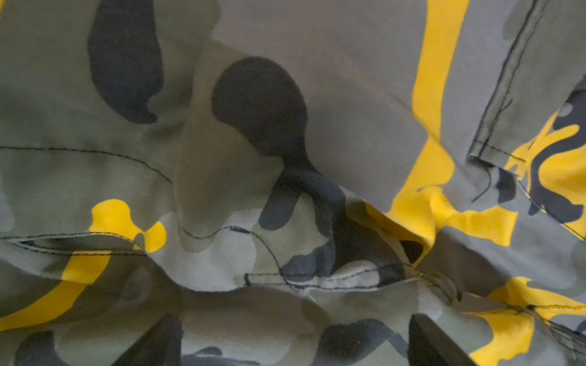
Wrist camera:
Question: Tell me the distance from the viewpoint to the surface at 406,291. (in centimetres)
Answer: 13.3 centimetres

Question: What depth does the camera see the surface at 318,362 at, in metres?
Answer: 0.134 metres

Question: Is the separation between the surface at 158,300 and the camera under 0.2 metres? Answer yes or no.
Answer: yes

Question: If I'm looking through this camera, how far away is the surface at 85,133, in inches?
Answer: 4.7 inches

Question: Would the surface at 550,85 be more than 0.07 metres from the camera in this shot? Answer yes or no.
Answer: yes

